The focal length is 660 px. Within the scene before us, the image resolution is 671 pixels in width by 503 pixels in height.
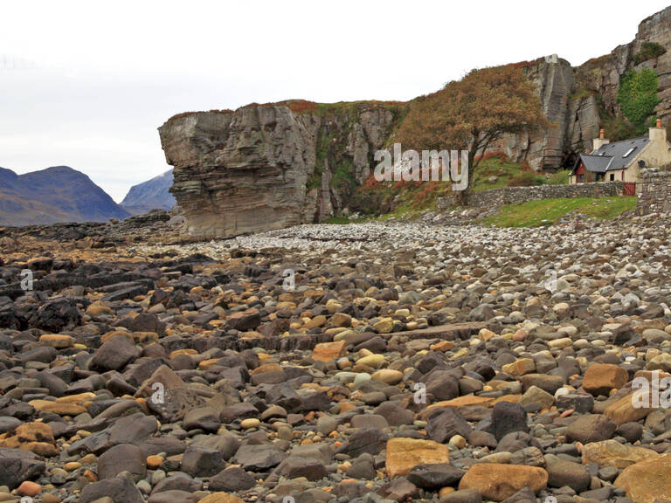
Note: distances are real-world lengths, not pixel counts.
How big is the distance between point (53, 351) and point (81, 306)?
4576 millimetres

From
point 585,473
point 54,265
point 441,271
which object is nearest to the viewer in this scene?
point 585,473

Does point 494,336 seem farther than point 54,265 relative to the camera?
No

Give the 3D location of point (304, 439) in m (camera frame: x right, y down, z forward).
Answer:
(-0.27, 1.77, 6.44)

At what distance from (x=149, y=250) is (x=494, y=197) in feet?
76.4

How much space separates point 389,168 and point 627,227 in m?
49.1

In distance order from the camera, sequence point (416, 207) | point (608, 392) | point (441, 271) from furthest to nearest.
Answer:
point (416, 207), point (441, 271), point (608, 392)

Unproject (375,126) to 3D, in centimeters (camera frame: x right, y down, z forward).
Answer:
(472, -1481, 7704)

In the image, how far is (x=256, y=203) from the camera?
66.4 m

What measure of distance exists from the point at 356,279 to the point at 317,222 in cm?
5358

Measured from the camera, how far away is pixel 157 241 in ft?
194

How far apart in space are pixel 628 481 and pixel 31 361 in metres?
7.95

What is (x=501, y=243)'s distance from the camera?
22467 mm

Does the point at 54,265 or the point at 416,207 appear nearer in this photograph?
the point at 54,265

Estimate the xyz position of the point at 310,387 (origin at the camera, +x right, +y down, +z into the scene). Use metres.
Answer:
(-0.27, 1.59, 8.01)

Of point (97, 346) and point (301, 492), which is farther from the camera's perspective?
point (97, 346)

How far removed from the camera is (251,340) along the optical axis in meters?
10.7

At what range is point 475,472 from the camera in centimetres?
488

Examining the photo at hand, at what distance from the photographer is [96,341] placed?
11270mm

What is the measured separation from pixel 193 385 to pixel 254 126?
59445 mm

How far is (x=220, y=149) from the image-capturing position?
65924 mm

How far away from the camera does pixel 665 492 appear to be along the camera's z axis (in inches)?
171

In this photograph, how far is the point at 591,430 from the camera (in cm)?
556
